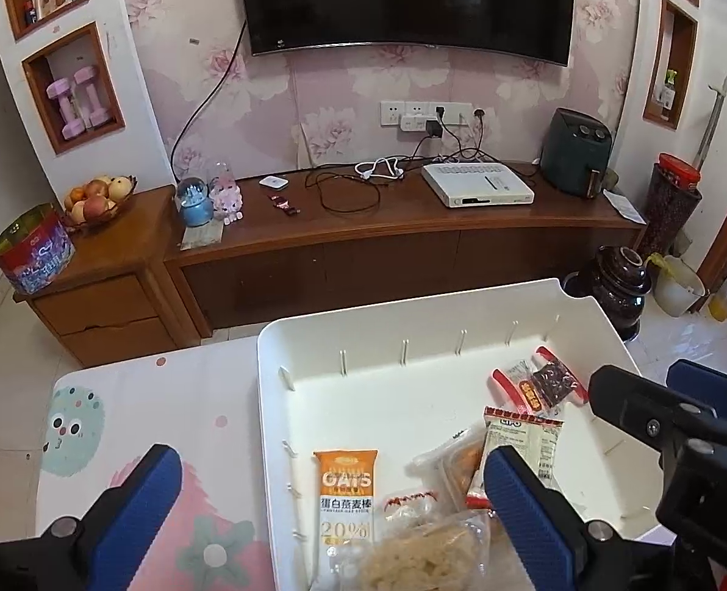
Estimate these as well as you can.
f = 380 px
- depth to the spot at pixel (x=469, y=185): 45 in
- Distance (the spot at pixel (x=32, y=294), the spot at pixel (x=594, y=301)): 48 in
- more distant: the spot at pixel (x=240, y=110) or the spot at pixel (x=32, y=294): The spot at pixel (x=240, y=110)
- the spot at pixel (x=147, y=360) to the spot at pixel (x=240, y=110) dist: 40 in
- the spot at pixel (x=167, y=116) depth (from camera): 41 in
- the spot at pixel (x=594, y=301) range from camera: 12 in
